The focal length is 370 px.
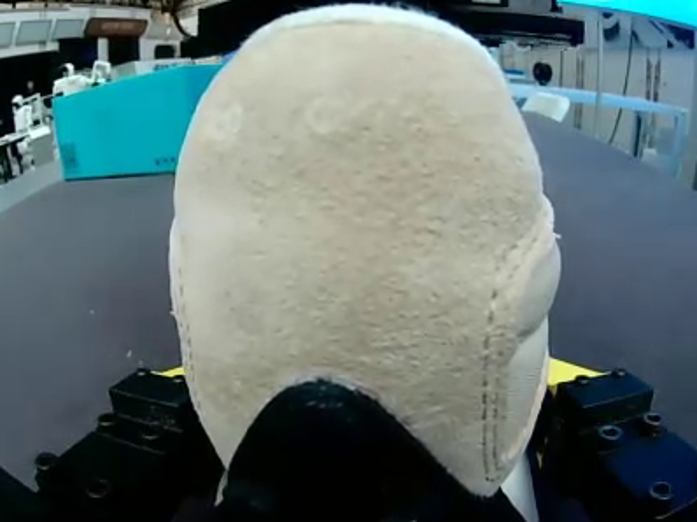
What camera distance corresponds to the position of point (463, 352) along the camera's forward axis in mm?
51

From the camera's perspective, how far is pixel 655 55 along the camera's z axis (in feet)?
7.130

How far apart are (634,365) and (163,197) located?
0.426 metres

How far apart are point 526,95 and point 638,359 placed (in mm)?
2176

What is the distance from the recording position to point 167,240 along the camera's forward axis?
0.269 m

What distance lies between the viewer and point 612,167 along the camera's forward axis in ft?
1.299

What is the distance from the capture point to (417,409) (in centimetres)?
5.2

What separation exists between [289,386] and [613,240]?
27.0cm

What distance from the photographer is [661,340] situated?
132 mm

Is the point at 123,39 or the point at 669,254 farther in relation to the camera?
the point at 123,39

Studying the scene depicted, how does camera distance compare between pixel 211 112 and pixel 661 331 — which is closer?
pixel 211 112

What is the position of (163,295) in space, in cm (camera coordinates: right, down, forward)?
(-11.1, 2.3, 20.4)

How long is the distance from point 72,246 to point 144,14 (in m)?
7.557

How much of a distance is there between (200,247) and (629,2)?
1676 mm

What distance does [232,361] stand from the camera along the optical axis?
57 mm

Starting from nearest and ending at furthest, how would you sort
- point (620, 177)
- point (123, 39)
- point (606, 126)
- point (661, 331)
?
point (661, 331)
point (620, 177)
point (606, 126)
point (123, 39)

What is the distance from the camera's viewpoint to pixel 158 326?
177 millimetres

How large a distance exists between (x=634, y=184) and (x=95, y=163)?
2.439ft

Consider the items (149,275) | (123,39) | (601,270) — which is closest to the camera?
(601,270)

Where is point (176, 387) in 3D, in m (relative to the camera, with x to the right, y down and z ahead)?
(-0.042, 0.031, 0.079)

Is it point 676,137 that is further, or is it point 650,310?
point 676,137

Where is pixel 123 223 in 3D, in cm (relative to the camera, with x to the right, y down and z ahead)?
(-21.5, -2.9, 30.5)

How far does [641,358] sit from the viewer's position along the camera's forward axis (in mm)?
127
